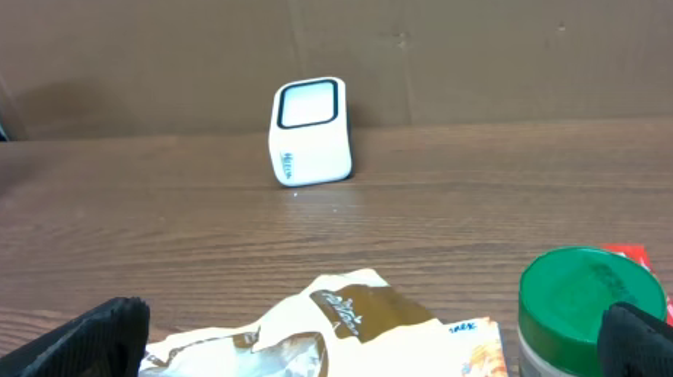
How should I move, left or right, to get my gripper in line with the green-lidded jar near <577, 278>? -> Right.
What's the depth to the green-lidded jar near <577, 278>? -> 9.0 inches.
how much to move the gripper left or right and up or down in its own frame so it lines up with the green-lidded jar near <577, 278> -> 3.8 inches right, then 3.1 inches down.
